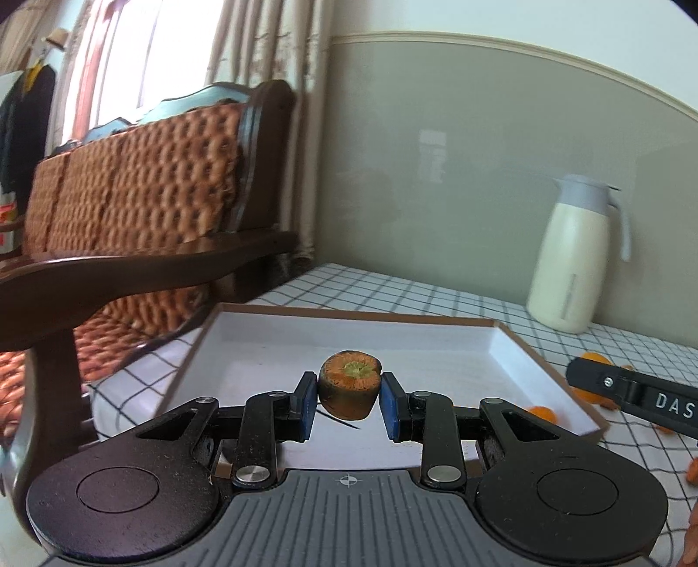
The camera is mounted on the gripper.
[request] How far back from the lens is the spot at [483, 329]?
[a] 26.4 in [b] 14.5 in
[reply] b
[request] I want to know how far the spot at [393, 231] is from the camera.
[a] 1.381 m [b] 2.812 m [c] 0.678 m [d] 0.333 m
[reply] c
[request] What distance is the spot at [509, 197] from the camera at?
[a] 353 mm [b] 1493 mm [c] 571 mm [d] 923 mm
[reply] c
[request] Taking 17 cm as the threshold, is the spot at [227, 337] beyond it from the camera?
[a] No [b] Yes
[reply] b
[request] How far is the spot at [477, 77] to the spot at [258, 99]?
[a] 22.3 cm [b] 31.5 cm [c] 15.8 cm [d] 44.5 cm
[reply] d
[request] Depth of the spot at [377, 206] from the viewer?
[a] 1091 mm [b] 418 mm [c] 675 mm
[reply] c
